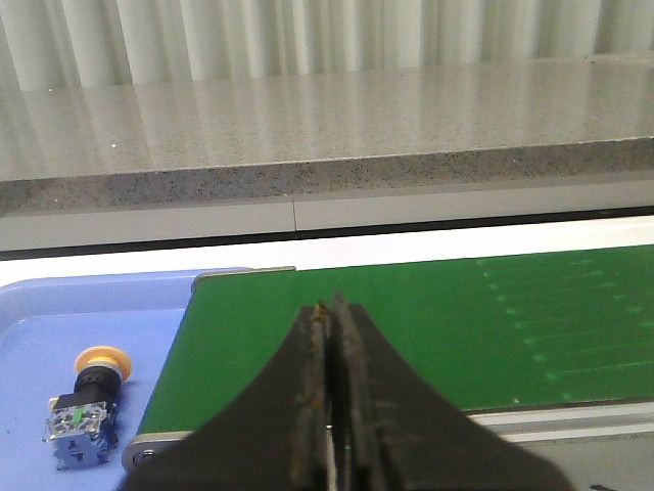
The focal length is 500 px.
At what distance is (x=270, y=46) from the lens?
1.016 m

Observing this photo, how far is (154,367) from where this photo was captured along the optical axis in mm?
391

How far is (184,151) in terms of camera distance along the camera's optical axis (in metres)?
0.590

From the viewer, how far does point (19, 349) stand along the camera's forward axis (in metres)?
0.423

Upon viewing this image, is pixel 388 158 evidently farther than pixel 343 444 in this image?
Yes

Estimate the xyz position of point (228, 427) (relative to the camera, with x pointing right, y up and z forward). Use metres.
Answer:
(-0.013, -0.028, 0.068)

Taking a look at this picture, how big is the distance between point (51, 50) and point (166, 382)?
96.1cm

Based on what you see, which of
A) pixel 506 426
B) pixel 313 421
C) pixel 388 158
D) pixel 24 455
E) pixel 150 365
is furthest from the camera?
pixel 388 158

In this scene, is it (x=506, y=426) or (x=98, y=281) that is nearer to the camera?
(x=506, y=426)

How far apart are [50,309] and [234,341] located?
24.5cm

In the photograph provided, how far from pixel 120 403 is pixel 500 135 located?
466 millimetres

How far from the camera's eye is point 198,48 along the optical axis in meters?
1.010

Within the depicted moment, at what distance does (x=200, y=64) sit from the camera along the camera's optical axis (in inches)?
40.27

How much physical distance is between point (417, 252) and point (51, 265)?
1.311ft

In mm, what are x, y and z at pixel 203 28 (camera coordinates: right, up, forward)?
(-244, 383, 993)

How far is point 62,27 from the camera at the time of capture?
3.251 ft

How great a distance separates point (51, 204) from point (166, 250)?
129 mm

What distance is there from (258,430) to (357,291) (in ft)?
0.948

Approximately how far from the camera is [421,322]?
317 mm

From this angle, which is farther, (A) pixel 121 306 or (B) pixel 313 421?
(A) pixel 121 306

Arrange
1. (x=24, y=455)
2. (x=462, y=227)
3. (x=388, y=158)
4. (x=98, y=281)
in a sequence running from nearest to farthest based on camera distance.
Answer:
1. (x=24, y=455)
2. (x=98, y=281)
3. (x=388, y=158)
4. (x=462, y=227)

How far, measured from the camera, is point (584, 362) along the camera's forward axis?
0.902 feet

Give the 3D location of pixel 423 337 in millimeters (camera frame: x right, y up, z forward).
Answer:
(58, -69, 304)
